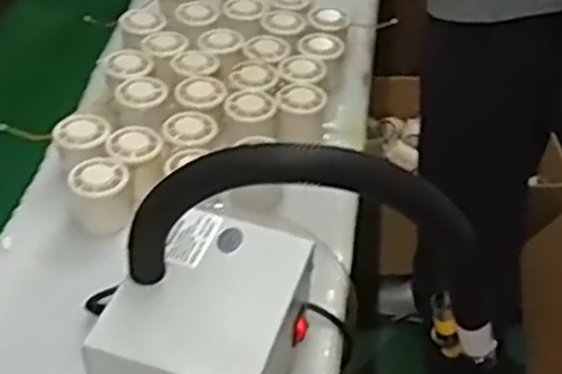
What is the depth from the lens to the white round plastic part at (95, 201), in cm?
78.4
